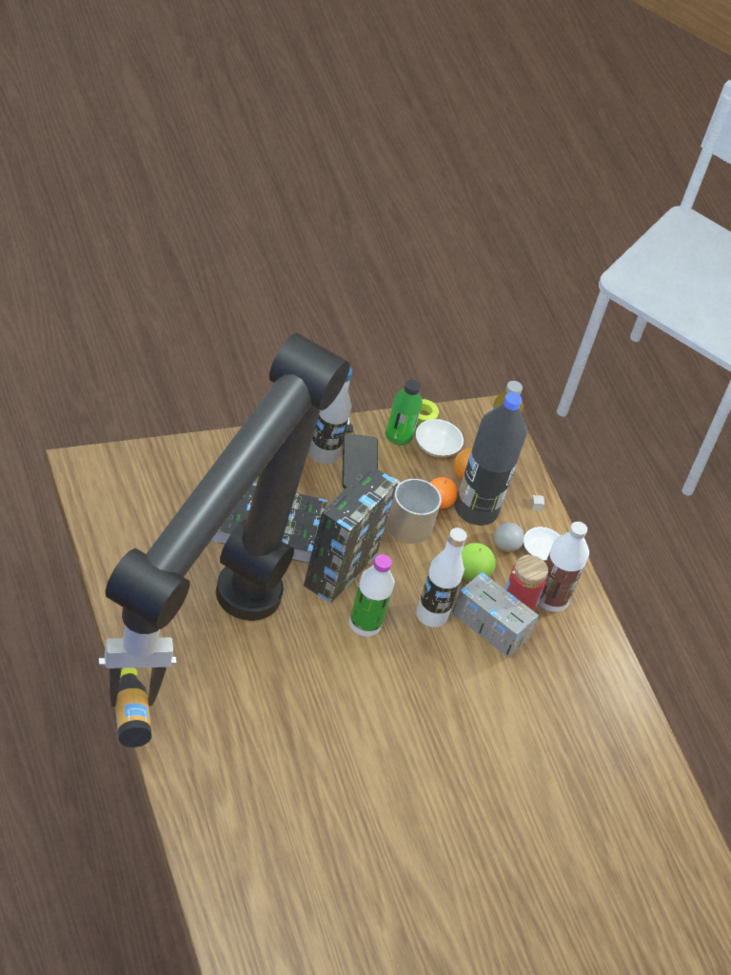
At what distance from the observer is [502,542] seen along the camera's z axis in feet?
12.94

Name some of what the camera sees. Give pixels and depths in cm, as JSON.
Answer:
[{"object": "jar", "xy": [527, 580], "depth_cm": 377.9}, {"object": "bottle", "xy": [443, 582], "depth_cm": 373.3}]

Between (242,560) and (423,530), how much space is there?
1.360 feet

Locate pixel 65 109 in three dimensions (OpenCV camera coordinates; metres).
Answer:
(-0.830, -1.046, 5.785)

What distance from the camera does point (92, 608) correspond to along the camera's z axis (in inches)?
146.55

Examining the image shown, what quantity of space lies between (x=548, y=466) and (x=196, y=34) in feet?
5.96

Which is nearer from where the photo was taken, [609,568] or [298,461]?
[298,461]

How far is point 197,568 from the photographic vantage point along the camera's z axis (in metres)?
3.82

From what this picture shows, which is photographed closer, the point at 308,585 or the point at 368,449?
the point at 308,585

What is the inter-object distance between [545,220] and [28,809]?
2.40 meters

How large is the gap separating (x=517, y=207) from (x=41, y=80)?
137.7 cm

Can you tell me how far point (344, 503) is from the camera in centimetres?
370.5

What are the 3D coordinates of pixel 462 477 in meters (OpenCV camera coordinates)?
(0.187, -0.019, 4.048)

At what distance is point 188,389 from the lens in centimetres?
517.3

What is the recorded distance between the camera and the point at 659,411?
541.9 cm

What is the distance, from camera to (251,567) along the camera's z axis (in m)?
3.67

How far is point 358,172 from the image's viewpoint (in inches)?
229.52

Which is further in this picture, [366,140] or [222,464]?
[366,140]
